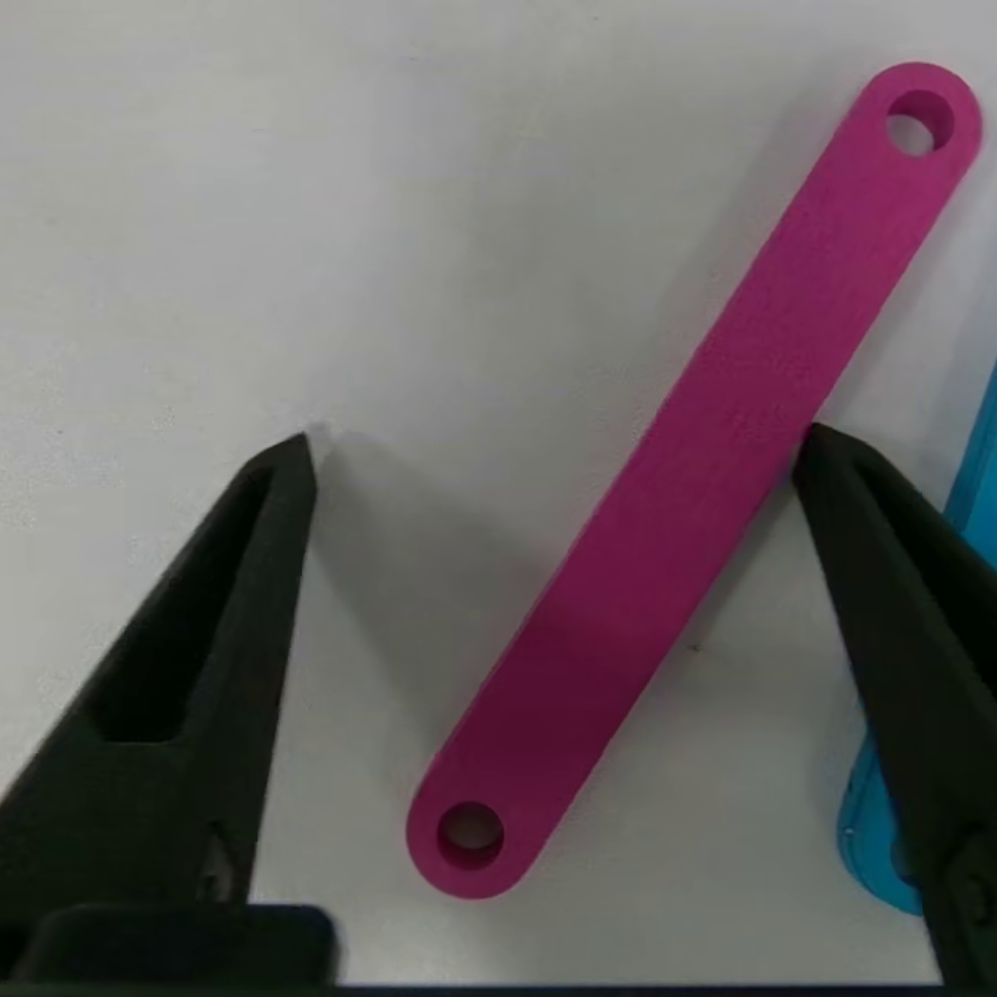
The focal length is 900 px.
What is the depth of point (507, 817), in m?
0.12
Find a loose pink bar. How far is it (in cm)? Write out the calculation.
Location: (694, 479)
Edges: (438, 886), (955, 76)
Span in the image = √((955 - 438)² + (886 - 76)²) = 961 px
Actual span ≈ 12.8 cm
Distance = focal length · actual span / span in the image = 900 · 12.8 / 961 = 12.0 cm
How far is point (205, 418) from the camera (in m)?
0.13
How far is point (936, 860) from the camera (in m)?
0.09
